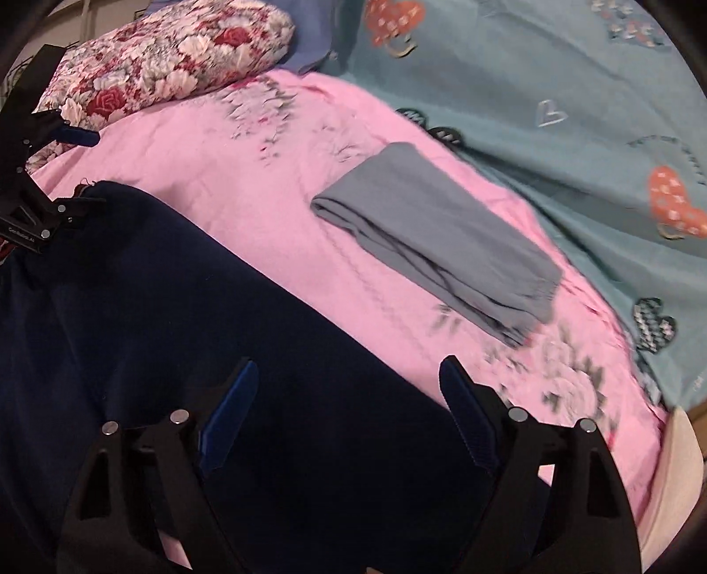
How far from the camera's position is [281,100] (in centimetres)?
39.3

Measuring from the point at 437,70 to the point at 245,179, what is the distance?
0.382 metres

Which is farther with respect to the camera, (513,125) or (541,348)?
(513,125)

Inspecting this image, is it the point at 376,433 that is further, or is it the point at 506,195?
the point at 506,195

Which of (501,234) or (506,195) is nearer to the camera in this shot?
(501,234)

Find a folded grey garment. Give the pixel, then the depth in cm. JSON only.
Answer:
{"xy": [437, 242], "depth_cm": 24.0}

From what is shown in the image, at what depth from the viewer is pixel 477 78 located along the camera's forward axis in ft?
1.002

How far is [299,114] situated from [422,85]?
0.763ft

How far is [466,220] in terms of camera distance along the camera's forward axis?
266 millimetres

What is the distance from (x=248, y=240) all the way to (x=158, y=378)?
0.137m

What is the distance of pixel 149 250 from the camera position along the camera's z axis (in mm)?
159

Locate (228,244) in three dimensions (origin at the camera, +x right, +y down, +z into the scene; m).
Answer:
(-0.104, -0.037, 0.214)

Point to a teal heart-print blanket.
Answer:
[574, 133]

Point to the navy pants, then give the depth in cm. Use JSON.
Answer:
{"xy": [176, 309], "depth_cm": 15.0}

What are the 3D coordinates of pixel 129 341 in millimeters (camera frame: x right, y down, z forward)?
(-142, 34, 131)

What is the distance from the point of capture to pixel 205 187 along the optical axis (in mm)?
243

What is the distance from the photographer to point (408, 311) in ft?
0.735

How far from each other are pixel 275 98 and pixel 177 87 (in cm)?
20.2

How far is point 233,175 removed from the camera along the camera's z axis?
0.864 ft

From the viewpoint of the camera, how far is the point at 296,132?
33.8 cm
